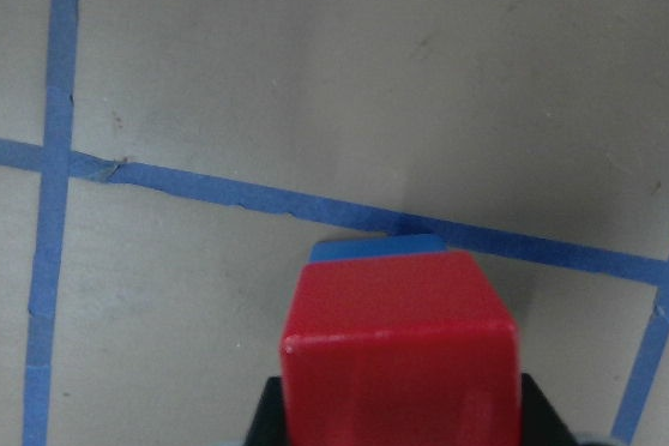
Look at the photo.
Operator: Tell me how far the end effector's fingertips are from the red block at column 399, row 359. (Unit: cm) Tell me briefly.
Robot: The separation between the fingertips and the red block at column 399, row 359 measures 4.3 centimeters.
